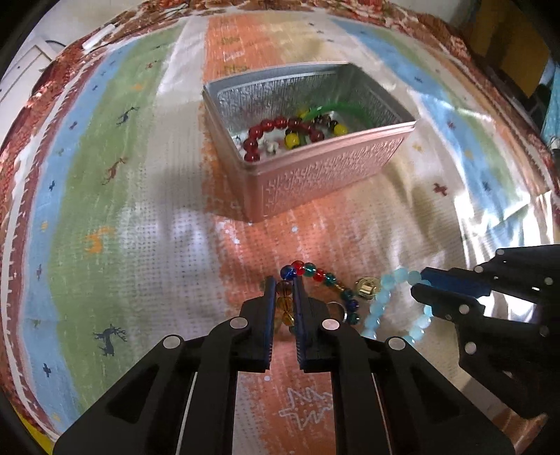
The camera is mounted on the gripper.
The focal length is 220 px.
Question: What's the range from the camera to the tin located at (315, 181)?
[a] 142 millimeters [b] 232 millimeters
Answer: a

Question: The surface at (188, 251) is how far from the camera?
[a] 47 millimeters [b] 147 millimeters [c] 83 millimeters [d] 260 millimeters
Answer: b

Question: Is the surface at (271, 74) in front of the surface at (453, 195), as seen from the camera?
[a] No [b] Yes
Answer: b

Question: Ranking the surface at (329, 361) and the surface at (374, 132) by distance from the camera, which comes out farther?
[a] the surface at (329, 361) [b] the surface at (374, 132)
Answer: b

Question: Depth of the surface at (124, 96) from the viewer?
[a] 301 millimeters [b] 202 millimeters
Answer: b

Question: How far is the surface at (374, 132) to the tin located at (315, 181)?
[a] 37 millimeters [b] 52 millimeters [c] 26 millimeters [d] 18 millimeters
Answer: b

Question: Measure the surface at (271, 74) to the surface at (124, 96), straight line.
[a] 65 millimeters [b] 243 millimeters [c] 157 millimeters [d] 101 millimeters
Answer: b

